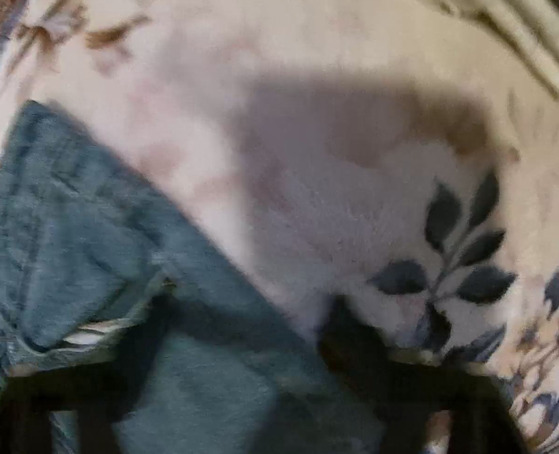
distance the fluffy white blanket seen at column 293, row 104 to pixel column 254, row 162	24 millimeters
measured depth of the fluffy white blanket seen at column 293, row 104	87 millimeters
pixel column 412, row 86 / pixel column 267, row 332 distance	104 millimeters
sensor-to-pixel column 254, row 162 distance	91 millimeters
